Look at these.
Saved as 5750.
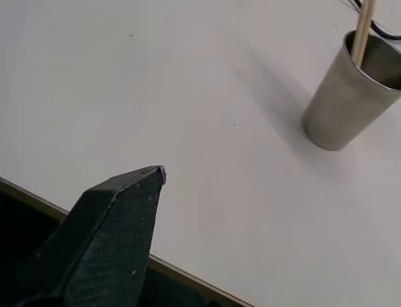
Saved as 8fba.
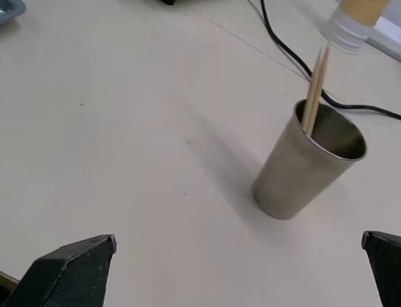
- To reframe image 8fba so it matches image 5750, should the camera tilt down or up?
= down
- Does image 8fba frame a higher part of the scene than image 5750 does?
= yes
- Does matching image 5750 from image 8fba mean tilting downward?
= yes
